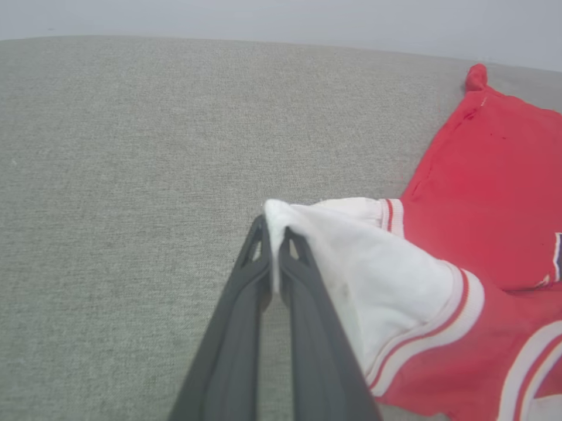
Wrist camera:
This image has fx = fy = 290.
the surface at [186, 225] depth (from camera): 189 mm
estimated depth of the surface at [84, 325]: 152 mm
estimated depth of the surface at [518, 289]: 180 mm
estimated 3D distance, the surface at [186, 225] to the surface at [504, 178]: 272 mm
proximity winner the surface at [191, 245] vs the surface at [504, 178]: the surface at [191, 245]
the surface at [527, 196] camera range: 234 mm
